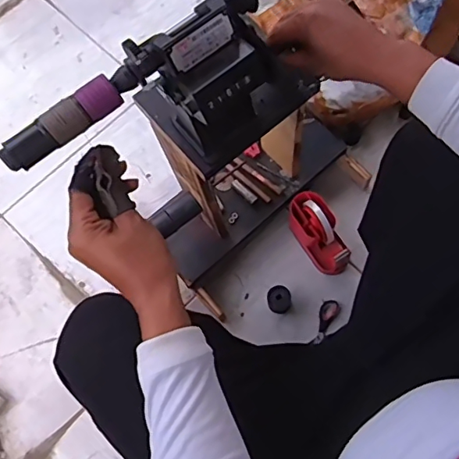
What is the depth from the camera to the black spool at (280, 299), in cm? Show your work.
Edge pixels: (279, 284), (279, 314)
Physical size parallel to the image plane ~ 5.4 cm
Apparent size = 314 - 284 = 30 px
Focal length ~ 510 px
Depth = focal length * physical size / apparent size = 510 * 5.4 / 30 = 91.8 cm
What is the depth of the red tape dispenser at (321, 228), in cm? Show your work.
Edge pixels: (295, 195), (344, 270)
Physical size parallel to the image plane ~ 16.8 cm
Apparent size = sqrt((344 - 295)**2 + (270 - 195)**2) = 90 px
Depth = focal length * physical size / apparent size = 510 * 16.8 / 90 = 95.2 cm
